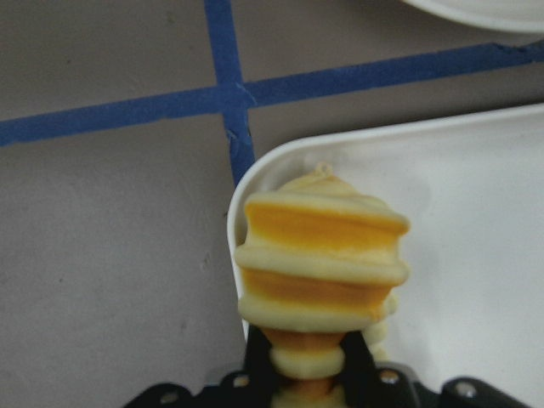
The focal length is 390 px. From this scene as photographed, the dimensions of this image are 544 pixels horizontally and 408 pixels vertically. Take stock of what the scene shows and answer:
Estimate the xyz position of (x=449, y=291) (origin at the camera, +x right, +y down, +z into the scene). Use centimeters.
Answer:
(7.1, 3.7, 16.2)

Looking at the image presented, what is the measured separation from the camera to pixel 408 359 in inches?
6.54

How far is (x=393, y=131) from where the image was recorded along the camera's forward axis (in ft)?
0.473

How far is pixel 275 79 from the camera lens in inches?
6.00

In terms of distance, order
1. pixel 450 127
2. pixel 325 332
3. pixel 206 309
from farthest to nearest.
pixel 206 309 > pixel 450 127 > pixel 325 332

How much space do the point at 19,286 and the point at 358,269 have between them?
0.146 metres

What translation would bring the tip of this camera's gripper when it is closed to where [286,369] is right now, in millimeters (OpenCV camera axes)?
(-8, -8, -39)

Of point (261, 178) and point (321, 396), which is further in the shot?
point (261, 178)

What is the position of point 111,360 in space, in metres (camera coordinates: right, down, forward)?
(-0.074, 0.071, 0.175)

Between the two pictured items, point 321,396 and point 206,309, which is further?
point 206,309

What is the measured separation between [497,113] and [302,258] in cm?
9.2

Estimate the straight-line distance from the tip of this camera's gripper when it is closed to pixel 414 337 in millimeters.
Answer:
47

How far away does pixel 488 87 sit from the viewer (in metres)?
0.151

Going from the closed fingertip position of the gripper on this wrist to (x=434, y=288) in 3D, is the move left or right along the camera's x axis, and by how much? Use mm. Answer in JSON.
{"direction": "right", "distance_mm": 54}

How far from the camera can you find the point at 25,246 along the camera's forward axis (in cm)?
16.6

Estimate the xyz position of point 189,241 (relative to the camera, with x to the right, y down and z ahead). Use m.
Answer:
(-0.037, 0.017, 0.165)

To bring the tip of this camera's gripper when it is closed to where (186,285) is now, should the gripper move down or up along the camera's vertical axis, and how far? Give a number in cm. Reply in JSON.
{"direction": "up", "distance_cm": 2.4}

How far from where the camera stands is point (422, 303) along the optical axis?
16.2cm

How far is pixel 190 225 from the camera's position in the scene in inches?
6.43

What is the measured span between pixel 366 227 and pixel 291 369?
1.94 inches

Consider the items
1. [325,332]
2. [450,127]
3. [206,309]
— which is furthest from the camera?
[206,309]

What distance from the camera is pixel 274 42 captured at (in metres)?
0.150

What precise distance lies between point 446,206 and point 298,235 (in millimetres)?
71

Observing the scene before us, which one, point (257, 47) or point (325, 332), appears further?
point (257, 47)

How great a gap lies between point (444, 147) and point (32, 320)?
0.188 metres

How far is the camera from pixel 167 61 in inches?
5.99

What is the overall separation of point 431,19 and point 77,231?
0.164m
